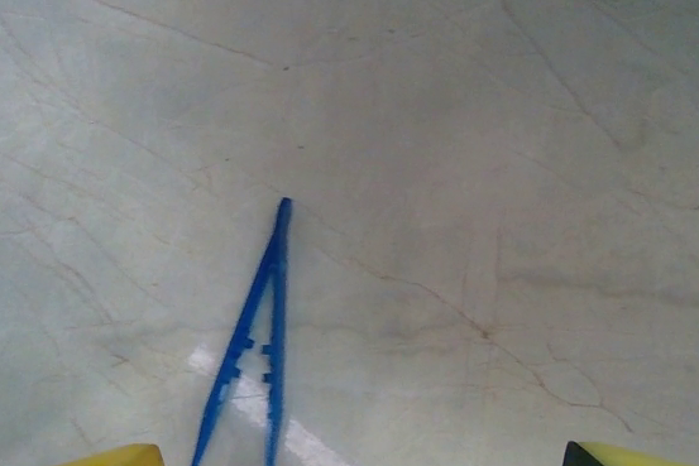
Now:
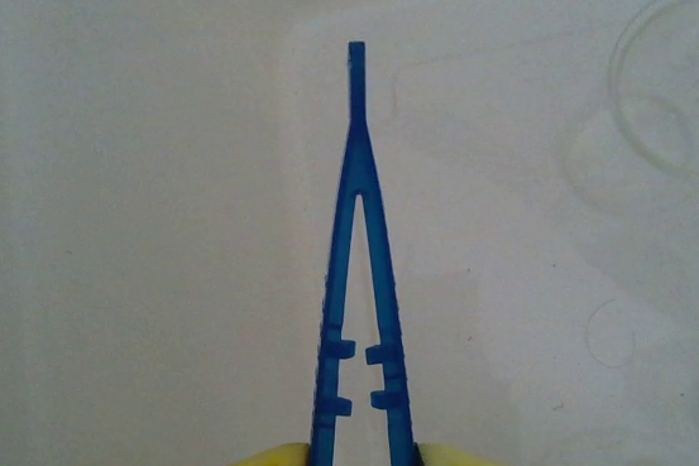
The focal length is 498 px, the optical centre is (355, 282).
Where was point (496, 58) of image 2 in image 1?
out of view
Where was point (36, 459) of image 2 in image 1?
[334, 15]
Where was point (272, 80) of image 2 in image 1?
out of view
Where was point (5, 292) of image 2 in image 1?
out of view
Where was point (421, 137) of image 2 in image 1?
out of view
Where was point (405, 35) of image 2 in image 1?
out of view
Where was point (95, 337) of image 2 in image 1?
out of view
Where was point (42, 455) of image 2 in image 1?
[344, 8]
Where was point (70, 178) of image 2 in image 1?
out of view
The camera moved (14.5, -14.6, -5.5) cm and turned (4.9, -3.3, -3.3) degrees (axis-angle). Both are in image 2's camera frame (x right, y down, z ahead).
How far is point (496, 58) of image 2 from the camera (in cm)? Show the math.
Same point in image 1: out of view, so can't triangulate
Estimated depth ~ 18.2 cm
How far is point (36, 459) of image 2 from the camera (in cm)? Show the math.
Same point in image 1: (334, 15)
Lens distortion: small
With the camera's turn undone = (334, 15) rotated by (-4.9, 3.3, 3.3) degrees = (377, 68)
Disparity in y = 68 - 459 = -391 px
Pixels from centre = 68 - 282 = -214 px
Depth = (focal length * move down - pixels from centre * move ahead) / disparity = (498 * (-14.6) - (-214) * (-5.5)) / (-391) = (-7270.8 - 1177) / (-391) = -8447.8 / (-391) = 21.6 cm
